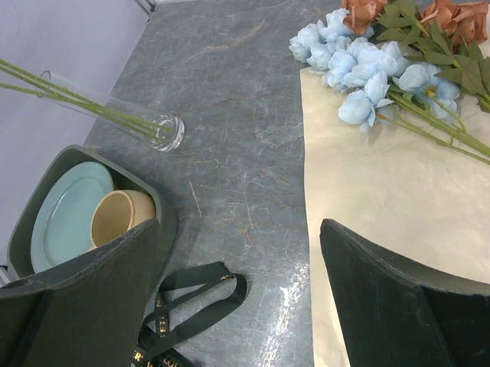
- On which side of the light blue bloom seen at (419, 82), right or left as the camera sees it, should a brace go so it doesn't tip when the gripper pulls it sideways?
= left
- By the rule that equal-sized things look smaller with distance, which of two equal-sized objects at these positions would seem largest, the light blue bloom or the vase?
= the light blue bloom
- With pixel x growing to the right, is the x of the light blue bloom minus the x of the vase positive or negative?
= positive
